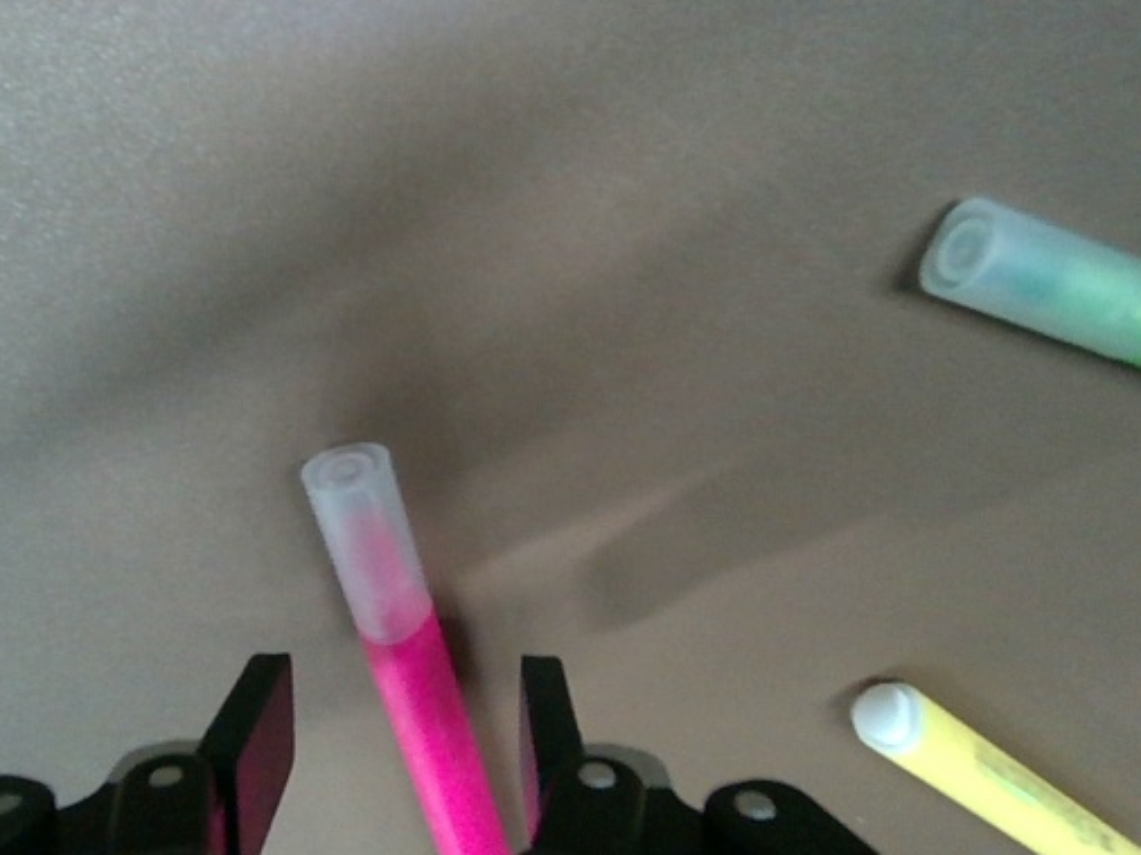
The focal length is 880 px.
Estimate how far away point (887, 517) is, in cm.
16.5
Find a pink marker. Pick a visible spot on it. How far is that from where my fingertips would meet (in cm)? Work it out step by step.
Where the fingertips would meet: pixel (402, 739), depth: about 16.4 cm
Pink marker: pixel (348, 479), depth: about 15.5 cm
Forward = object depth - fingertip depth = 15.5 - 16.4 = -0.9 cm
Right of the fingertips: about -0.9 cm
Down from the fingertips: about -5.0 cm
Distance = sqrt(forward^2 + right^2 + down^2) = sqrt((-0.9)^2 + (-0.9)^2 + (-5.0)^2) = 5.2 cm
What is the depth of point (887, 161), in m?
0.132
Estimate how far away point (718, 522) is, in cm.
16.6
